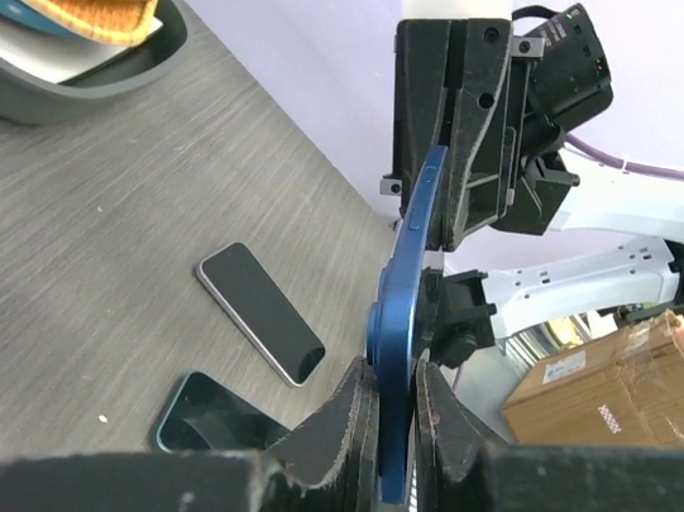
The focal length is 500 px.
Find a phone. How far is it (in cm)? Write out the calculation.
Location: (232, 274)
Opposite edges: (215, 254), (310, 373)
Size in pixels = √((310 − 215)² + (373 − 254)²) = 152 px
True size ≈ 14.4 cm
Distance from the camera = focal length × true size / size in pixels = 500 × 14.4 / 152 = 47.4 cm
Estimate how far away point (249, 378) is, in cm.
43.4
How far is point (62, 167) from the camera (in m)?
0.383
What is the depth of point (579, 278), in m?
0.511
